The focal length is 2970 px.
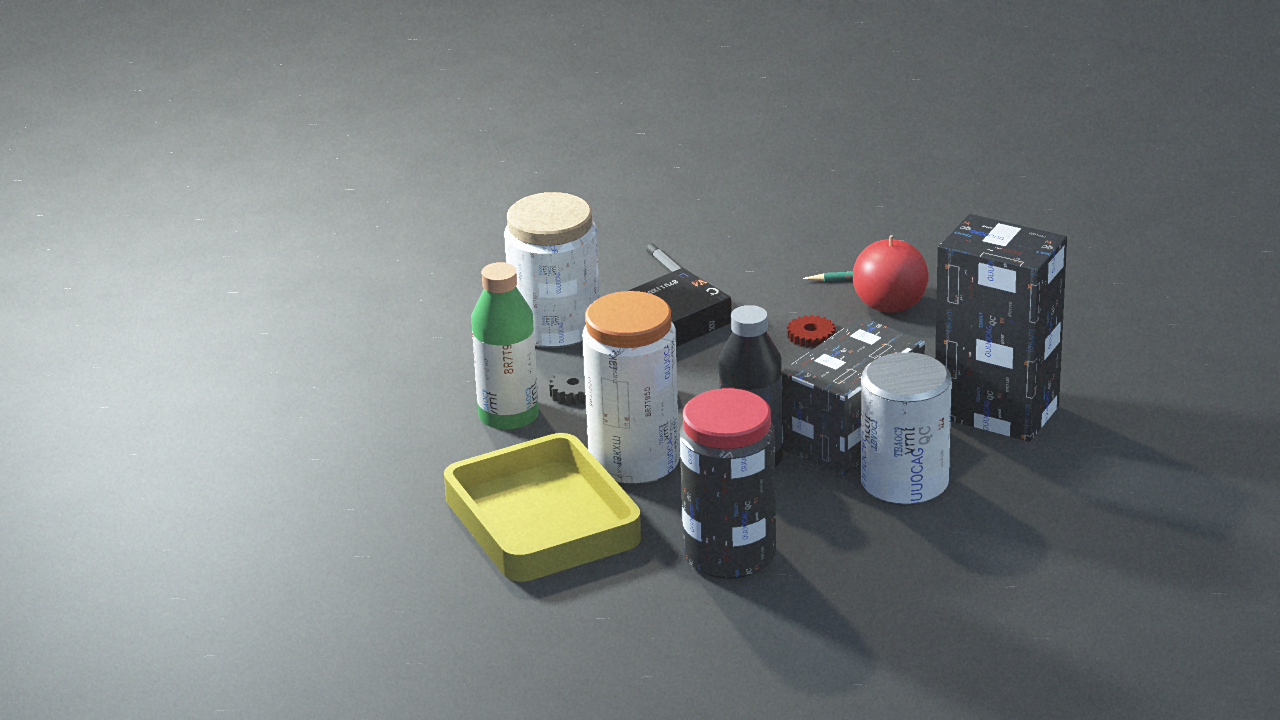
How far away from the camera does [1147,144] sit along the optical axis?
9.906 ft

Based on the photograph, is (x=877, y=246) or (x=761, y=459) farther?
(x=877, y=246)

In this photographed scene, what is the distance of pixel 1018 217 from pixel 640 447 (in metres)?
0.584

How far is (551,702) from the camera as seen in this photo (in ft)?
7.473

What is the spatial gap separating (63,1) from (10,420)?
0.894 m

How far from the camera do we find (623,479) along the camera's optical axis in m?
2.517

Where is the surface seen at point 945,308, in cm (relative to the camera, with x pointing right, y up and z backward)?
(26.1, 4.4, -253.8)

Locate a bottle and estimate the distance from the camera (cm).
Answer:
(504, 351), 256.5 cm

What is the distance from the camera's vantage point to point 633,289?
274.8 centimetres

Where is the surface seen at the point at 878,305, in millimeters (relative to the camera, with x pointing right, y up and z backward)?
(219, 50, -2731)

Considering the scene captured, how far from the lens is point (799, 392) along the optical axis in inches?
99.17

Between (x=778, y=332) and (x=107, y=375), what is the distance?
0.614 meters

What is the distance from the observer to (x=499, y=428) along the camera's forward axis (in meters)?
2.608

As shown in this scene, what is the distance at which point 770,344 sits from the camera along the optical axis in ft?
8.173

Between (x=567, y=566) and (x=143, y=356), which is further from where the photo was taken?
(x=143, y=356)

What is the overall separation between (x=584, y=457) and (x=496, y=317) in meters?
0.146

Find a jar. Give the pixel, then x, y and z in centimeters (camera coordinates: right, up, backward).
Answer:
(554, 263), at (-7.7, 8.7, -266.7)

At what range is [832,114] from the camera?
3099 mm

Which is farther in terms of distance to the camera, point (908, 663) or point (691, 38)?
point (691, 38)
